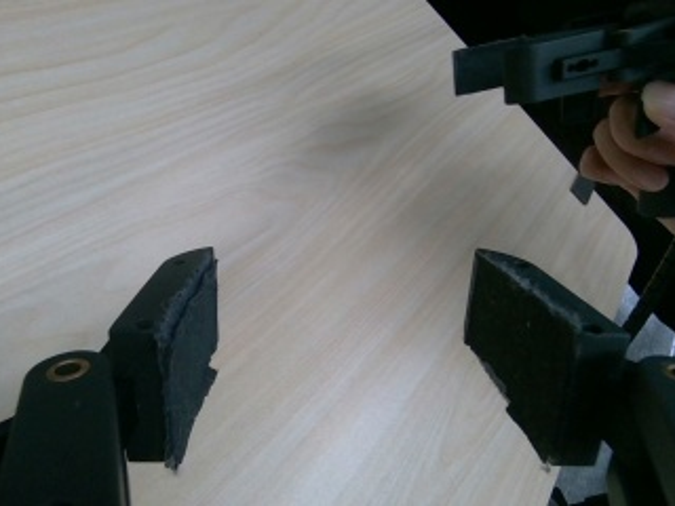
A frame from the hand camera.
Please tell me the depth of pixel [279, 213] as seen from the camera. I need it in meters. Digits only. 0.27
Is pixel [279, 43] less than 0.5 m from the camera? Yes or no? Yes
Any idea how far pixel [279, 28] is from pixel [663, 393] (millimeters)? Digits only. 344
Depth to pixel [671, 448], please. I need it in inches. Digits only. 2
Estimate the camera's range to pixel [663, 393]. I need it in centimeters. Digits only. 6
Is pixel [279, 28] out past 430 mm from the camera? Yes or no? No
